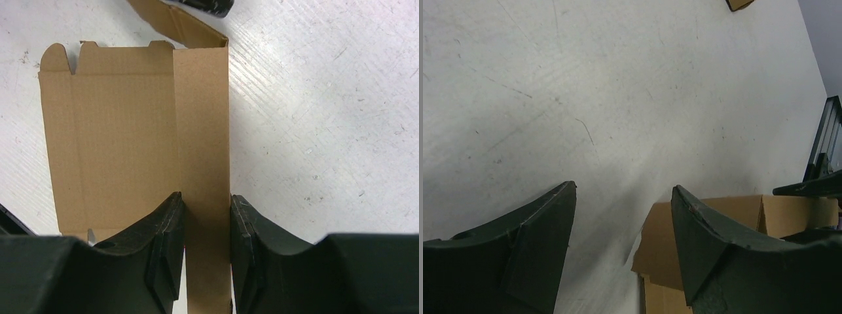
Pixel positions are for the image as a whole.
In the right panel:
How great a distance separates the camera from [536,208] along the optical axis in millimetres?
101

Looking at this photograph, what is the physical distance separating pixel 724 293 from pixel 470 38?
0.504 feet

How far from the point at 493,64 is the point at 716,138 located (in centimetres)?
20.6

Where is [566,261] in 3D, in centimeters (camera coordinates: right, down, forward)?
(-3.8, 5.8, 14.8)

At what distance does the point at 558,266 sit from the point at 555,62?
0.380ft

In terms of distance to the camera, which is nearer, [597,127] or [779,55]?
[597,127]

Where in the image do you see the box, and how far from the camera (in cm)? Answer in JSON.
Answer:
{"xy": [661, 251], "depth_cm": 16.6}

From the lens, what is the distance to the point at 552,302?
0.111 m

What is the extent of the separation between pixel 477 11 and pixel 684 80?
165mm

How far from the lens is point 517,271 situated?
7.7cm

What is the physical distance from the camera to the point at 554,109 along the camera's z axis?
152mm

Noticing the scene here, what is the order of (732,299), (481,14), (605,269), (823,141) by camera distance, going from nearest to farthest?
(732,299) < (481,14) < (605,269) < (823,141)

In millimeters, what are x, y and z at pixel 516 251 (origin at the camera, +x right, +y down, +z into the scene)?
(-34, 27, 76)

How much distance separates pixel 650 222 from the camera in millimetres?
186

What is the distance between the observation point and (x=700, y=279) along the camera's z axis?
8.5cm

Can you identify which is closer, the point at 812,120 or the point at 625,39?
the point at 625,39

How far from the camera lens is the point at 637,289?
0.587ft

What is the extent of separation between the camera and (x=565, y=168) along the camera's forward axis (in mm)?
153
